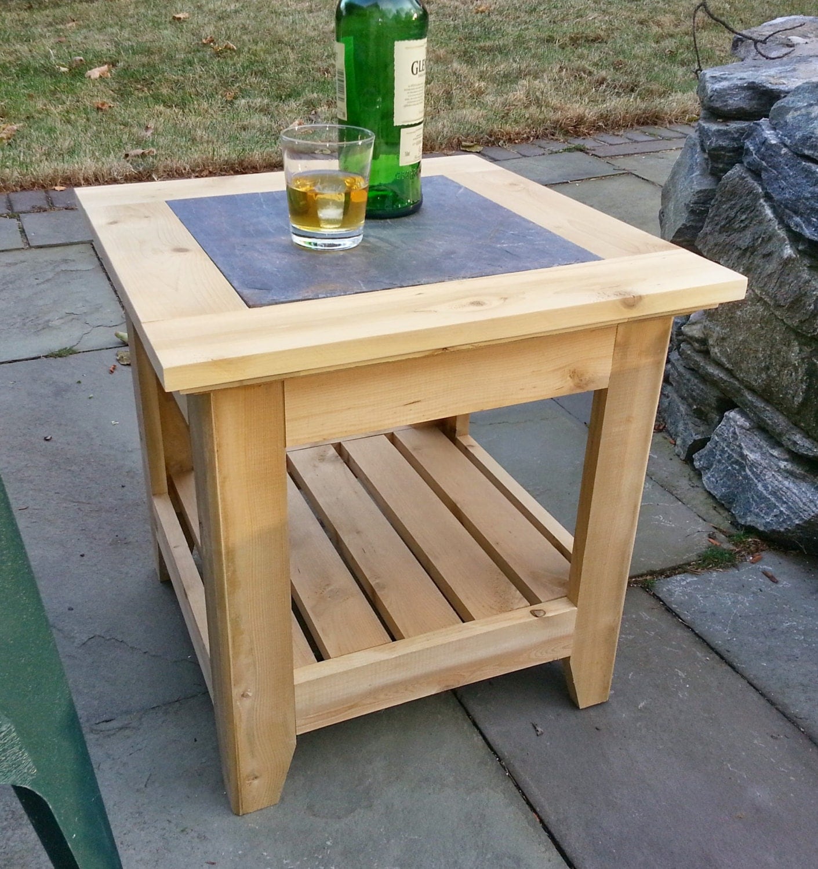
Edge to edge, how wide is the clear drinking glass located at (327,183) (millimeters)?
around 65 mm
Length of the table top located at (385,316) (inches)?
around 18.6 in
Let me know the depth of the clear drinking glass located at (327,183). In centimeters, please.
around 111.2 cm
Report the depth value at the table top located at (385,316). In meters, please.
around 1.014 m
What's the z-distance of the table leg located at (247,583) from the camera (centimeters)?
around 108.1 cm
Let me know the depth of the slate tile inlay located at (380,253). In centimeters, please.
around 113.5 cm
